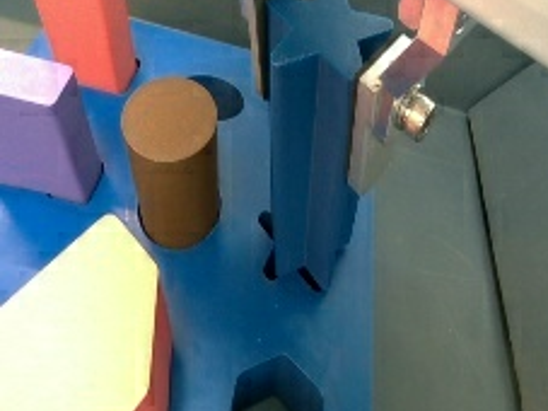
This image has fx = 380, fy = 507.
what is distance of the brown cylinder to the camera
A) 30.1 centimetres
B) 16.2 centimetres
B
Would the brown cylinder go between two walls 7.4 centimetres apart?
A) No
B) Yes
B
